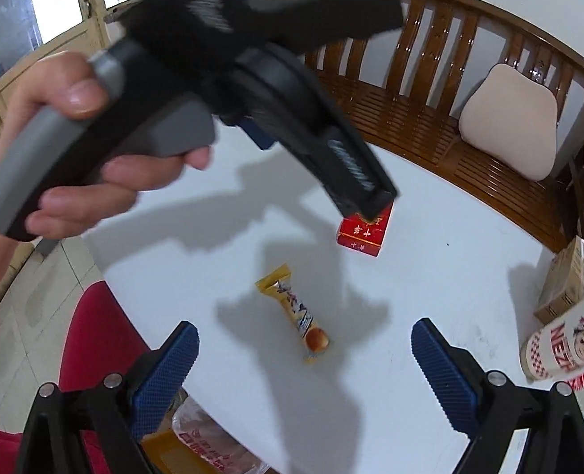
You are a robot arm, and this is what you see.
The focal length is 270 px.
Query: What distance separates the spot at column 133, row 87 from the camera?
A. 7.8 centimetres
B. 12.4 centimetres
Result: A
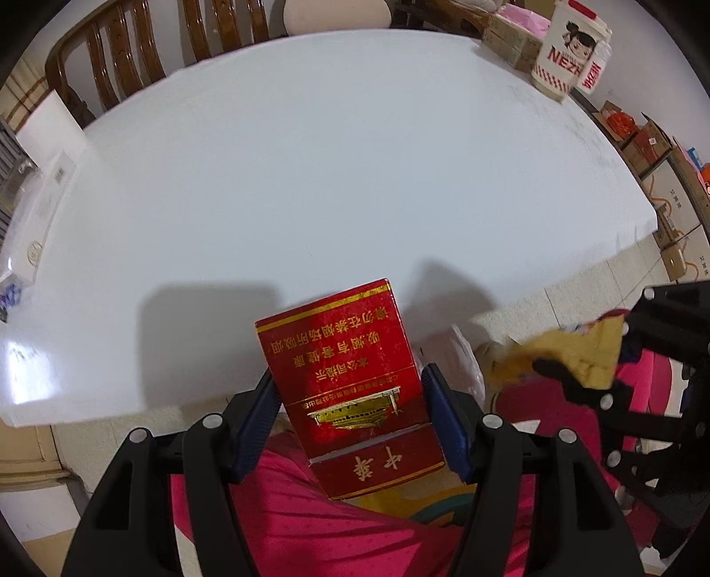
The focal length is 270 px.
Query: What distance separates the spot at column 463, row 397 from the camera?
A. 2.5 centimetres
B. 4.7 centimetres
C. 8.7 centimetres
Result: C
